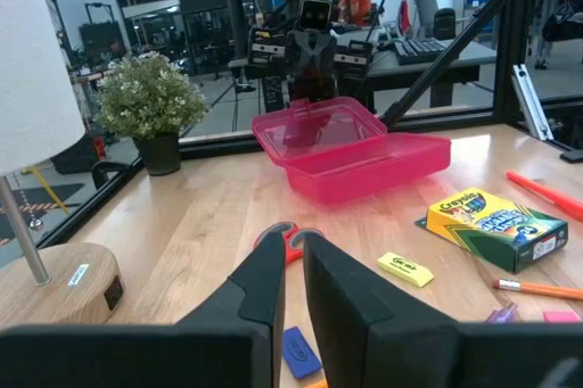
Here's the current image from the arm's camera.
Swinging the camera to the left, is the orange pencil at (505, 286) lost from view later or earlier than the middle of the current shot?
earlier
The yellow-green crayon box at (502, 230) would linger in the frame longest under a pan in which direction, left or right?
right
